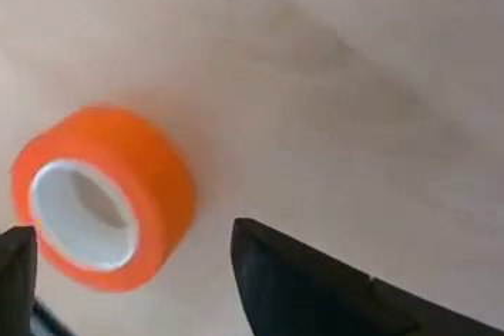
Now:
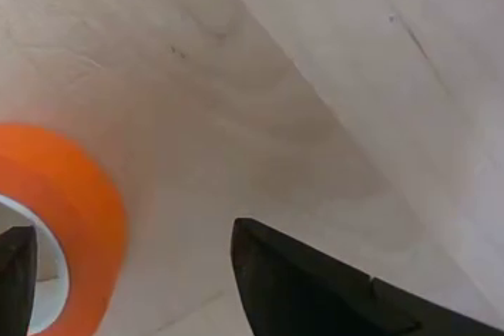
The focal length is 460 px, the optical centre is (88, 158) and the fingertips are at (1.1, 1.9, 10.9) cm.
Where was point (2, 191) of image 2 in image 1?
[84, 164]
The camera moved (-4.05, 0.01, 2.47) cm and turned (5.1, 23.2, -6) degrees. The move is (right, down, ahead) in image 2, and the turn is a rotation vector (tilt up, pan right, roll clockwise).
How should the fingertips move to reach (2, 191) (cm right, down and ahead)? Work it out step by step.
Same point in image 1: (84, 164)
Lens distortion: small
Corrected for the turn = (84, 164) rotated by (-5.1, -23.2, 6) degrees = (-117, 197)
Shift in x = -117 − 2 = -119 px
Pixels from centre = -117 − 88 = -205 px
Depth = (focal length × move right − pixels from centre × move ahead) ÷ shift = (460 × (-4.05) − (-205) × 2.47) ÷ (-119) = (-1863 − (-506.35)) ÷ (-119) = -1356.65 ÷ (-119) = 11.4 cm
Right of the camera = (x − centre x) × depth ÷ focal length = (2 − 88) × 11.4 ÷ 460 = -2.1 cm
Down from the camera = (y − centre y) × depth ÷ focal length = (191 − 158) × 11.4 ÷ 460 = 0.8 cm
From the fingertips = (right, down, depth) − fingertips = (-2.1, 0.8, 11.4) − (1.1, 1.9, 10.9) = (-3.2, -1.1, 0.5) cm
Is that point where the fingertips would close? maybe
